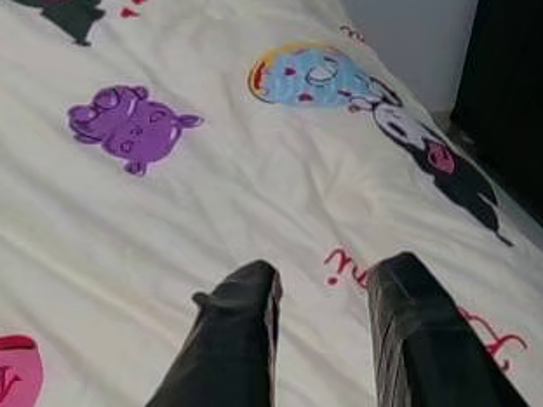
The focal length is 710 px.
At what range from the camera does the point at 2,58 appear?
67.9 cm

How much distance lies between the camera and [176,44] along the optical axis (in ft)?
2.364

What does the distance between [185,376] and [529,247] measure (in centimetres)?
53.9

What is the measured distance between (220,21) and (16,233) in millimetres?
365

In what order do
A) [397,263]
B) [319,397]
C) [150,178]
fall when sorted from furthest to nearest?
[150,178] → [319,397] → [397,263]

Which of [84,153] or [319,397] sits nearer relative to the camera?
[319,397]

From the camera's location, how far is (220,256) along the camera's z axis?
0.498 metres

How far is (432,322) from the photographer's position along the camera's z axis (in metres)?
0.081

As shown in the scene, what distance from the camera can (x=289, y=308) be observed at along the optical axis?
464 millimetres

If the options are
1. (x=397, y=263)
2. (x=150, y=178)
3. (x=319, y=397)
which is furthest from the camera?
(x=150, y=178)

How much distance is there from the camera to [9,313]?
1.456 ft

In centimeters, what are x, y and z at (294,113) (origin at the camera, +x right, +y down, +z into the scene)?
(2.1, -8.0, 63.1)

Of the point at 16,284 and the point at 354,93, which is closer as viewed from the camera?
the point at 16,284

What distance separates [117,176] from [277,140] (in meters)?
0.139

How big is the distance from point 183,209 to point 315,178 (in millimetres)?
111

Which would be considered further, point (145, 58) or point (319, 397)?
point (145, 58)

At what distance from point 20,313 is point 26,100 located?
256 millimetres

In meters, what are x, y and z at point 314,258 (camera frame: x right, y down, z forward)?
(0.030, 0.039, 0.503)

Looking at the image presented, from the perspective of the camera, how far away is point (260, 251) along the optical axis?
50.4 centimetres

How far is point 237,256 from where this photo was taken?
49.8 centimetres

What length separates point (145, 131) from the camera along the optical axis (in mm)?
606

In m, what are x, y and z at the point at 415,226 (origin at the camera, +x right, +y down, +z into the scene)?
(0.110, 0.018, 0.542)
